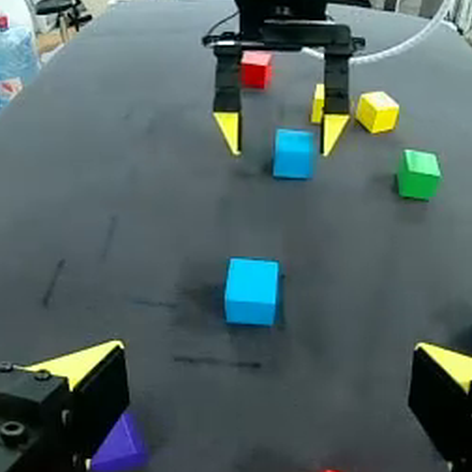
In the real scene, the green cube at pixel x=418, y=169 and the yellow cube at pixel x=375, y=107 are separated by 9.4 cm, point to point.
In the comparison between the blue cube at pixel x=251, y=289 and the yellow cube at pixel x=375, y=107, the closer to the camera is the blue cube.
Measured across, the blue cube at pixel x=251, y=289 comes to 3.0 cm.
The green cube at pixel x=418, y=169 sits 31.4 cm from the camera.
